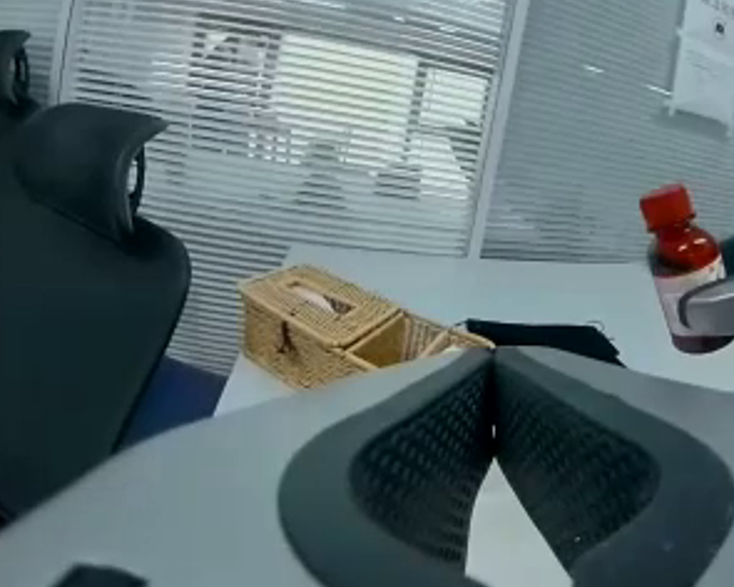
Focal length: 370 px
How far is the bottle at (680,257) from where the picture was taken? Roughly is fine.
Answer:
The photo places the bottle at (680,257) at a depth of 16 cm.
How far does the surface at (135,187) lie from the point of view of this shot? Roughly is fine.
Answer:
The surface at (135,187) appears at a camera distance of 55 cm.
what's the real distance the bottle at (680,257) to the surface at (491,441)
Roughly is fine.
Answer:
The straight-line distance between the bottle at (680,257) and the surface at (491,441) is 15 cm.
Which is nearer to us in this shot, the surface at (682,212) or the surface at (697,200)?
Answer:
Depth-wise, of the surface at (682,212) and the surface at (697,200), the nearer is the surface at (682,212).
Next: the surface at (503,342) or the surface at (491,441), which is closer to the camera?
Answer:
Of the surface at (503,342) and the surface at (491,441), nearest the camera position is the surface at (491,441).
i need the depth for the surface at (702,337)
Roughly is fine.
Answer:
The estimated depth of the surface at (702,337) from the camera is 16 cm.
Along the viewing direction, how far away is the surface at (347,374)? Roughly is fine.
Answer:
The surface at (347,374) lies at roughly 41 cm from the camera.
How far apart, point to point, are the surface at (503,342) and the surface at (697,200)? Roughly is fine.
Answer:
The distance separating the surface at (503,342) and the surface at (697,200) is roughly 91 cm.
